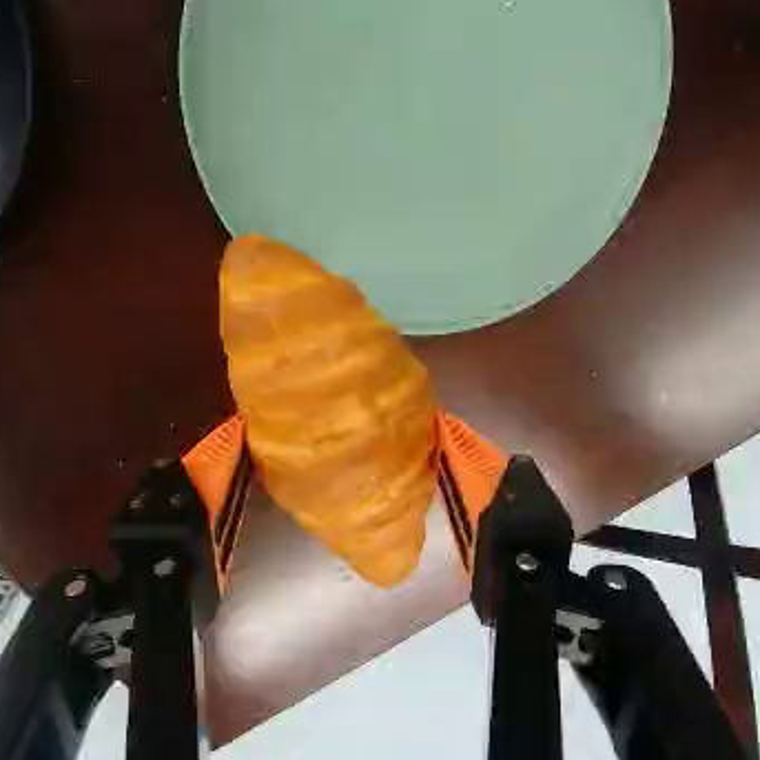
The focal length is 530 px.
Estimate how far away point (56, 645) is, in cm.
10.8
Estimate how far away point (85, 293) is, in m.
0.302
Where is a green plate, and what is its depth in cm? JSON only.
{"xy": [426, 36], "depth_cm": 27.1}
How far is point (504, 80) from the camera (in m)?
0.280
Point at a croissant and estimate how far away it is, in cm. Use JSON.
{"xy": [333, 395], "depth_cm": 15.8}
